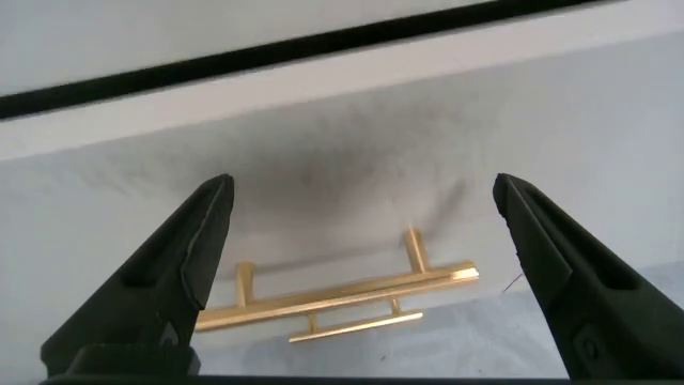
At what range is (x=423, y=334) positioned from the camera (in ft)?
1.96

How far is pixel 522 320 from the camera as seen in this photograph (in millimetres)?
583
